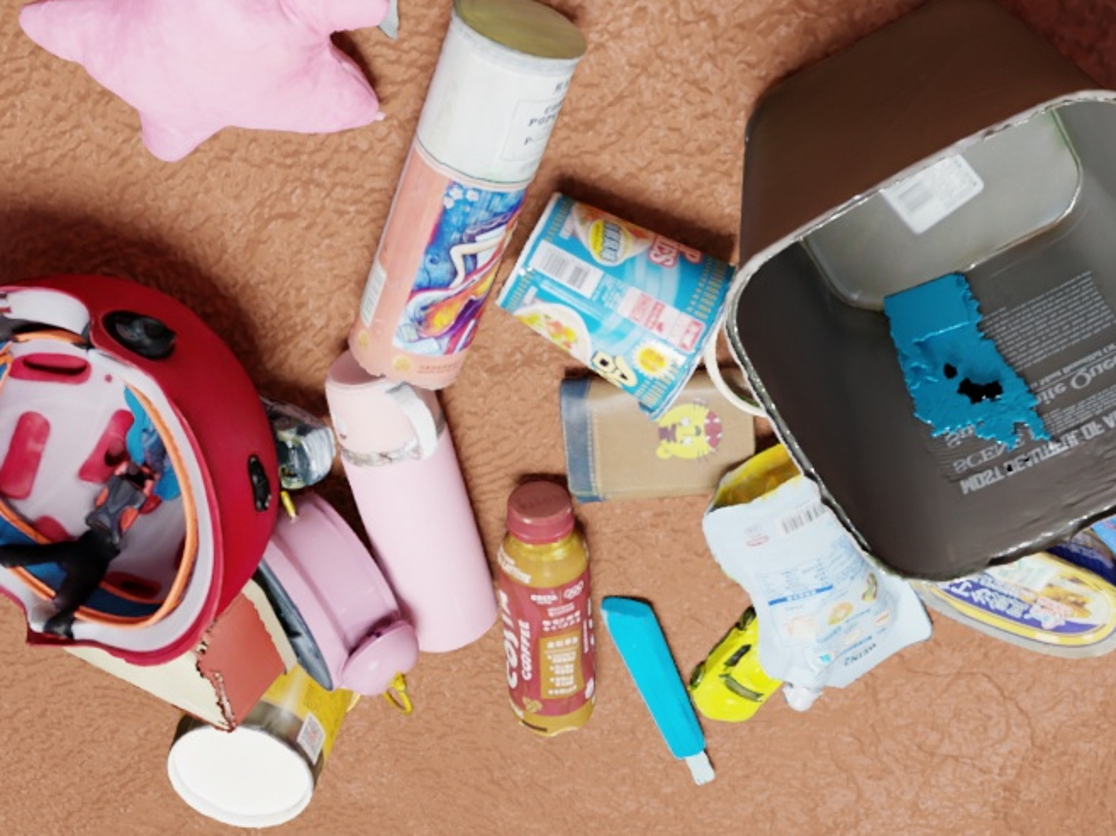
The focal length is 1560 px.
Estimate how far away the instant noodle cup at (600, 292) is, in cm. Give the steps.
Edges: (519, 254), (703, 351)
Physical size ≈ 11.3 cm
Apparent size = sqrt((703 - 519)^2 + (351 - 254)^2) = 208 px
Distance = focal length * physical size / apparent size = 1560 * 11.3 / 208 = 84.8 cm
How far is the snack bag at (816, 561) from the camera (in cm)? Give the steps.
Edges: (740, 464), (863, 673)
Physical size ≈ 14.8 cm
Apparent size = sqrt((863 - 740)^2 + (673 - 464)^2) = 243 px
Distance = focal length * physical size / apparent size = 1560 * 14.8 / 243 = 95.0 cm
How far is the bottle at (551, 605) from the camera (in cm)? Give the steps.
Edges: (535, 476), (556, 734)
Physical size ≈ 16.4 cm
Apparent size = sqrt((556 - 535)^2 + (734 - 476)^2) = 259 px
Distance = focal length * physical size / apparent size = 1560 * 16.4 / 259 = 98.8 cm
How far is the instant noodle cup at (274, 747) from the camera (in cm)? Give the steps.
Edges: (299, 667), (227, 825)
Physical size ≈ 11.3 cm
Apparent size = sqrt((299 - 227)^2 + (825 - 667)^2) = 174 px
Distance = focal length * physical size / apparent size = 1560 * 11.3 / 174 = 101.3 cm
